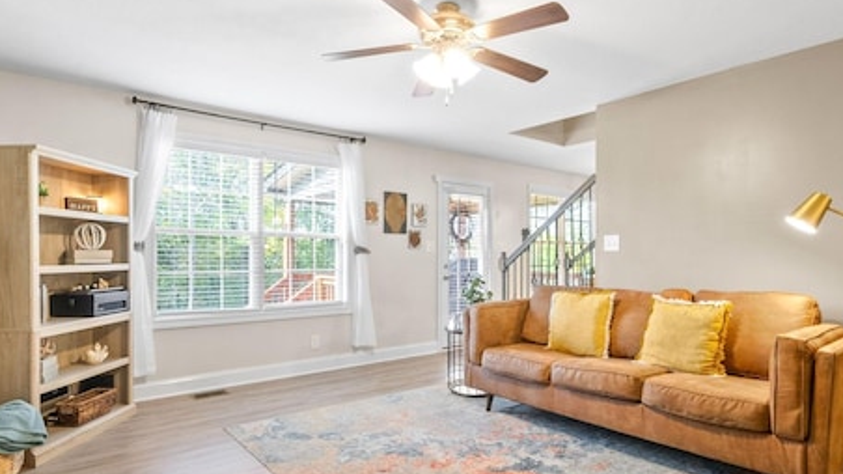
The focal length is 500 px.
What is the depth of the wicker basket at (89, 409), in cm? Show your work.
Opposite edges: (54, 417), (116, 397)
Real size ~ 40.4 cm
Apparent size = sqrt((116 - 54)**2 + (417 - 397)**2) = 65 px
Distance = focal length * real size / apparent size = 500 * 40.4 / 65 = 310.8 cm
